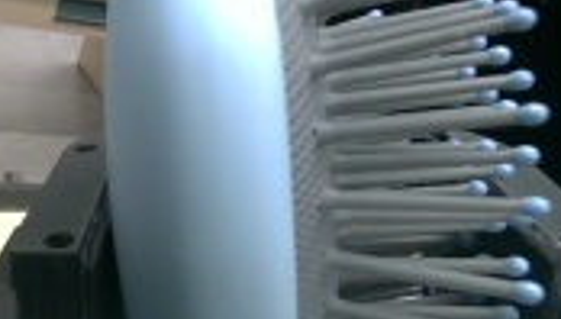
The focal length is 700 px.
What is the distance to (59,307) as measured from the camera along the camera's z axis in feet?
0.247

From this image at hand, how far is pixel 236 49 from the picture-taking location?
0.219 feet

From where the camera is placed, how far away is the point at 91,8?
4.571 ft

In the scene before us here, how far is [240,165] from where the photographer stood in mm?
66

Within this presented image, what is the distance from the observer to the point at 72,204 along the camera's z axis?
0.277 feet

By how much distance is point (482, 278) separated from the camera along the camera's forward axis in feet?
0.266

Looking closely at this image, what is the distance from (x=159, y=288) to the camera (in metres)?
0.069

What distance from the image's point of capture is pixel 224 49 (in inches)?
2.61

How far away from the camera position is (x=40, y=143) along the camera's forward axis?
159.3 centimetres
